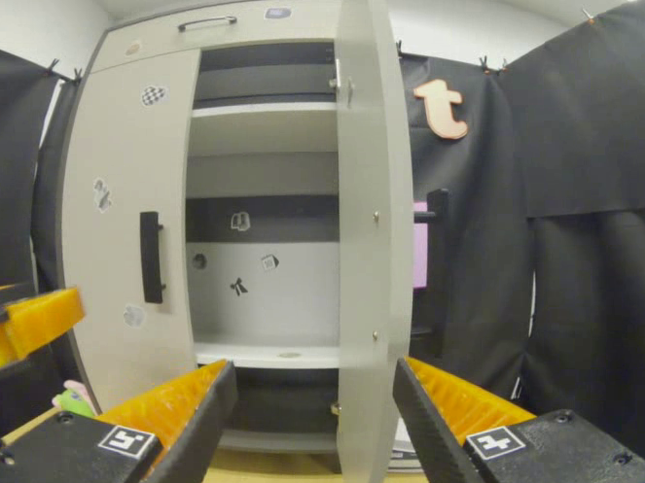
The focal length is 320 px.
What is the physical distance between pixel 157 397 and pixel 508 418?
13.4 cm

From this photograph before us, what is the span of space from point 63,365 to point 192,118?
1.13 m

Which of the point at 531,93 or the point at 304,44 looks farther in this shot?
the point at 531,93

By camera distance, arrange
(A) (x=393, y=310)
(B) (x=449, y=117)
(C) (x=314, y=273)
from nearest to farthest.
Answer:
(A) (x=393, y=310) < (C) (x=314, y=273) < (B) (x=449, y=117)

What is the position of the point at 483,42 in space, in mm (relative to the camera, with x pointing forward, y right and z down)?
(1038, 774, -1070)

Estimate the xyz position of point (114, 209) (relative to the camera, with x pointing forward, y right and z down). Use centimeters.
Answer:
(41.7, -33.2, -5.9)

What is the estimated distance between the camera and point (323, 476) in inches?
20.04

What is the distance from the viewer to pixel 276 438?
509 millimetres

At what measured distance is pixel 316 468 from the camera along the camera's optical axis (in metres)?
0.54

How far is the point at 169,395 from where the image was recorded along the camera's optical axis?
0.340 ft

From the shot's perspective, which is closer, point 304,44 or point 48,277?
point 304,44

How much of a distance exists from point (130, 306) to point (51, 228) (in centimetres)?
82.5

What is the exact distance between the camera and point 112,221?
1.369 ft

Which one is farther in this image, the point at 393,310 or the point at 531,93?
the point at 531,93

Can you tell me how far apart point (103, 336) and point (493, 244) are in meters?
1.17

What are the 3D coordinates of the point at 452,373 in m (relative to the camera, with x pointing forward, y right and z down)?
(1.017, 0.500, 0.567)

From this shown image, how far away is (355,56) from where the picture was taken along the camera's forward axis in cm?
26.8

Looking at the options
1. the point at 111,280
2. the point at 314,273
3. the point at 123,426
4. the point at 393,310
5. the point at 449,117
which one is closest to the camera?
the point at 123,426

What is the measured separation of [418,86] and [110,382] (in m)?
1.36

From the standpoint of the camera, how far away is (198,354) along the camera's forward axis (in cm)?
46.8

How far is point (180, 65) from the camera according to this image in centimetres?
41.9

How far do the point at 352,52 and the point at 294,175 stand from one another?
1.534 ft

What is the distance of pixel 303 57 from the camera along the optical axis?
502mm
